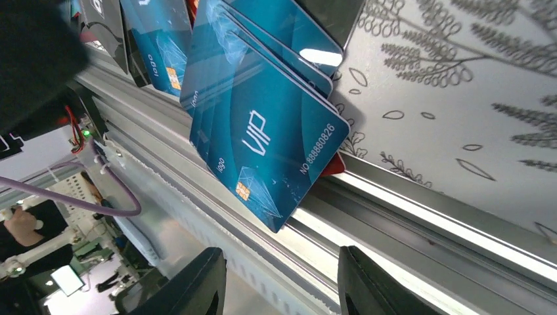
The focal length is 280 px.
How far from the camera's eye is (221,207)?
19.8 cm

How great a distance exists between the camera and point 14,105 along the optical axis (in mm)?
54

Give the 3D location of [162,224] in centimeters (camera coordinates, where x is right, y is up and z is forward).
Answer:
(-14.7, -8.0, 35.2)

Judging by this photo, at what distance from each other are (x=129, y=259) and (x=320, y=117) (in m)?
3.80

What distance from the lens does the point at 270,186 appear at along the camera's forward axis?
0.13 meters

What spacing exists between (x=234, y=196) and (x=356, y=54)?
0.12 m

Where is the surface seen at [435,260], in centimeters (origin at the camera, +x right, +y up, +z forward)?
(5.4, -3.5, 9.6)

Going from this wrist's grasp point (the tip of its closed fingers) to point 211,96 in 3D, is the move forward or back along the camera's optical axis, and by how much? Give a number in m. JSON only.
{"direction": "forward", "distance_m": 0.027}

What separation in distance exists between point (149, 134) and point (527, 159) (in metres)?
0.23

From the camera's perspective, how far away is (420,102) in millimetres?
70

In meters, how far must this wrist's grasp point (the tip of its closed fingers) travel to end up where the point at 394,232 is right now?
0.04

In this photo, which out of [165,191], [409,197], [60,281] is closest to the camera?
[409,197]

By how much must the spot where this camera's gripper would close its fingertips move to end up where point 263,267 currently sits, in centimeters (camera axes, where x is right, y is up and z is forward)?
(-1.3, -3.8, 9.4)

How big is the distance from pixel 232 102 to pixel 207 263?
0.06m

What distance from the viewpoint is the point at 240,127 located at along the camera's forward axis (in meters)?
0.12

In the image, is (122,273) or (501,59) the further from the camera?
(122,273)

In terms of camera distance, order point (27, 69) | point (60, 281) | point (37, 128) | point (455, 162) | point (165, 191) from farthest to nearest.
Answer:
point (60, 281) → point (37, 128) → point (165, 191) → point (455, 162) → point (27, 69)

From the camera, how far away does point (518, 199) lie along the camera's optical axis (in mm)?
66

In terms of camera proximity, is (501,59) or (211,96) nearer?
(501,59)

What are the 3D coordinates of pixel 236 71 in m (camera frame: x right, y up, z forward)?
(-0.016, 0.032, 0.103)

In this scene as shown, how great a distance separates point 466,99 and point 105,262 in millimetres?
4001

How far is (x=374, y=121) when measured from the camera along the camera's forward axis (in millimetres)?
82

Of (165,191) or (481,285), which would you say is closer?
(481,285)

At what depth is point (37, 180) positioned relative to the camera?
24.49 inches

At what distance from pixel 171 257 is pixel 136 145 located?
25.4cm

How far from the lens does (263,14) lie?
0.08 m

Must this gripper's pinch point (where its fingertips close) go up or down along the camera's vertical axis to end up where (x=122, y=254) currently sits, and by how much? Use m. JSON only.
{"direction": "down", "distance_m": 1.082}
